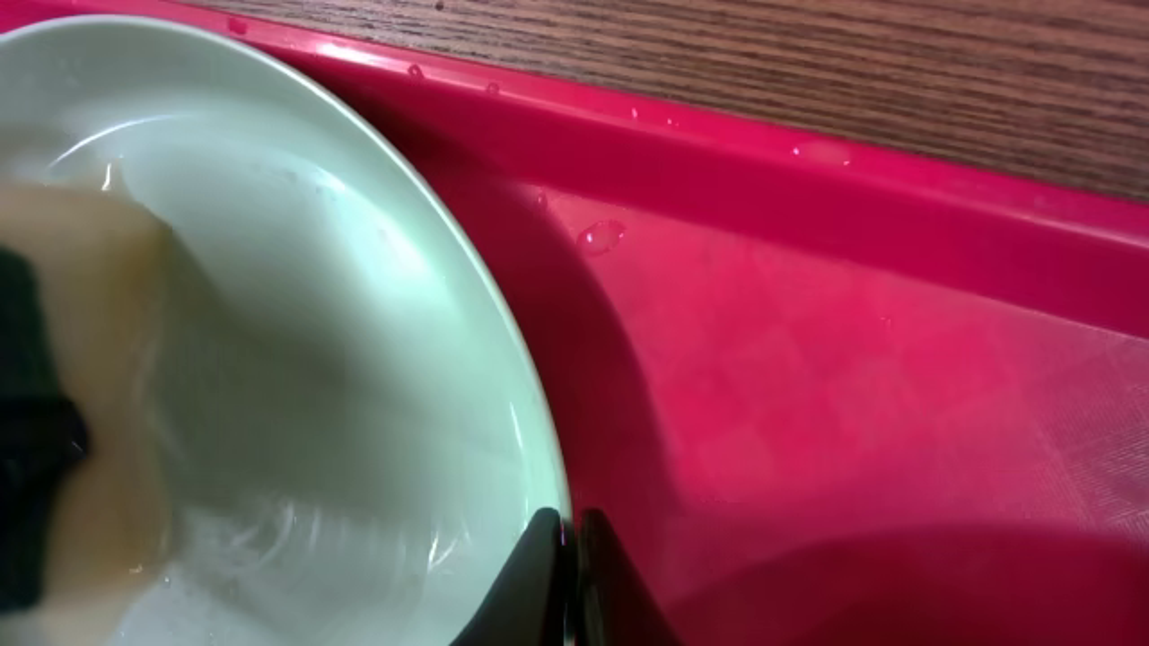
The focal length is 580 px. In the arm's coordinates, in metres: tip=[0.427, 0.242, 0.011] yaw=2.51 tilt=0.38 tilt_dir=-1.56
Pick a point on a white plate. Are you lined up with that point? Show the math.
White plate: pixel (361, 458)
Where the gripper would land: (588, 495)
Offset right in the picture ≈ -0.047 m
Offset up in the picture ≈ 0.004 m
Picture right, in the arm's axes = (cos(yaw), sin(yaw)) = (cos(2.51), sin(2.51)) = (-0.807, 0.590)
Picture up, in the arm's axes = (-sin(yaw), cos(yaw)) = (-0.590, -0.807)
Move = offset right × picture right + offset up × picture up = -0.047 × (-0.807, 0.590) + 0.004 × (-0.590, -0.807) = (0.036, -0.031) m
Goal = tip + move = (0.427, 0.242) + (0.036, -0.031) = (0.463, 0.211) m
Distance to move = √(0.036² + (-0.031)²) = 0.048 m
Lined up (within 0.02 m)? 0.048 ≥ 0.02, so no
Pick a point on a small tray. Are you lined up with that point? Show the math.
Small tray: pixel (832, 316)
Where the gripper would land: (588, 495)
Offset right in the picture ≈ 0.041 m
Offset up in the picture ≈ 0.036 m
Picture right, in the arm's axes = (cos(yaw), sin(yaw)) = (cos(2.51), sin(2.51)) = (-0.807, 0.590)
Picture up, in the arm's axes = (-sin(yaw), cos(yaw)) = (-0.590, -0.807)
Move = offset right × picture right + offset up × picture up = 0.041 × (-0.807, 0.590) + 0.036 × (-0.590, -0.807) = (-0.054, -0.005) m
Goal = tip + move = (0.427, 0.242) + (-0.054, -0.005) = (0.373, 0.237) m
Distance to move = √((-0.054)² + (-0.005)²) = 0.054 m
Lined up (within 0.02 m)? 0.054 ≥ 0.02, so no
